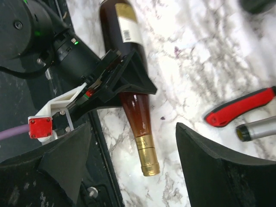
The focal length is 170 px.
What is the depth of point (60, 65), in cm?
20.9
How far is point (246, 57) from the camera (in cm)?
34.9
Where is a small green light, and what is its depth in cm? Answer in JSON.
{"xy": [77, 42], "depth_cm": 21.3}
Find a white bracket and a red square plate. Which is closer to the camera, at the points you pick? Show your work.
White bracket: pixel (64, 101), depth ≈ 18.2 cm
Red square plate: pixel (40, 127), depth ≈ 15.7 cm
Comparison: 15.7 < 18.2
Closer to the camera: red square plate
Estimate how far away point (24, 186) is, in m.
0.064
